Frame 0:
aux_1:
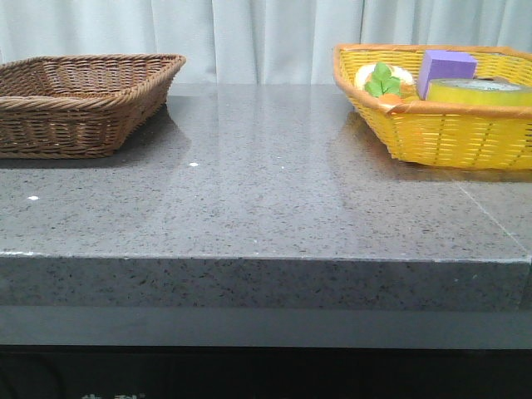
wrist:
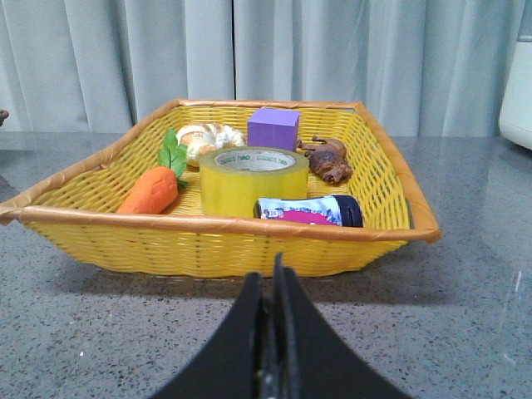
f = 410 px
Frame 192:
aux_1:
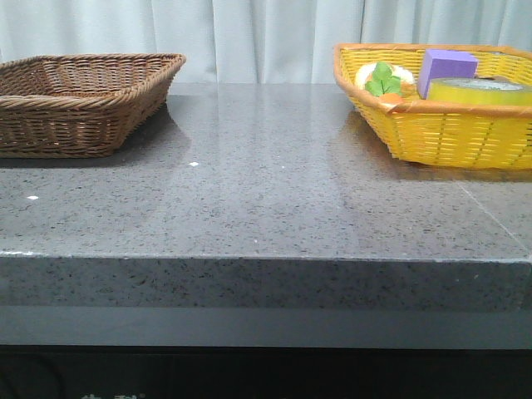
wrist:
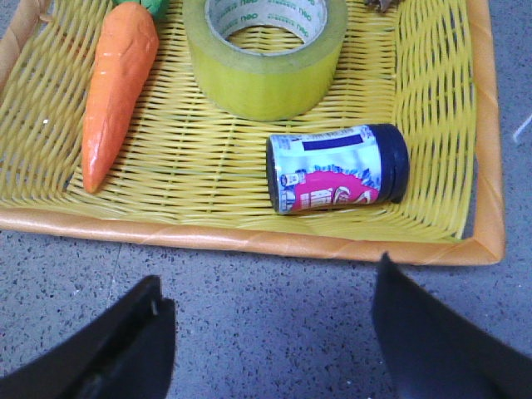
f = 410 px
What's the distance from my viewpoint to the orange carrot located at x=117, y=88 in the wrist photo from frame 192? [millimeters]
It's about 276 millimeters away.
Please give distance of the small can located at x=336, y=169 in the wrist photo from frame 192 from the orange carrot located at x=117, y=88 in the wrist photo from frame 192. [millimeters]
Approximately 157 millimeters.
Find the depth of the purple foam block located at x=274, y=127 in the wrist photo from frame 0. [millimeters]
504 millimeters or so.
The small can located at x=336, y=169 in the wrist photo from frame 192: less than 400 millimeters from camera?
yes
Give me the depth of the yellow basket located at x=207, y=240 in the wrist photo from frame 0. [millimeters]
About 264 millimeters.
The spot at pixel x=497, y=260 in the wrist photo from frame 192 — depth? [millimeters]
Roughly 197 millimeters.
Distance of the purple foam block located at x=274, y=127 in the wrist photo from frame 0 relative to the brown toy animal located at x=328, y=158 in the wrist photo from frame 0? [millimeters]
I'd say 78 millimeters.
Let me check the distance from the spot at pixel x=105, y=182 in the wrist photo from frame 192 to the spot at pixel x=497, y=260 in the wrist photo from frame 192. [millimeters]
Roughly 232 millimeters.
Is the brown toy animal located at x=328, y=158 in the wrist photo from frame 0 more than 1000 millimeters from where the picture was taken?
no
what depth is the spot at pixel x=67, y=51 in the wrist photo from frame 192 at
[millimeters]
The camera is 287 millimeters from the spot at pixel x=67, y=51 in the wrist photo from frame 192.
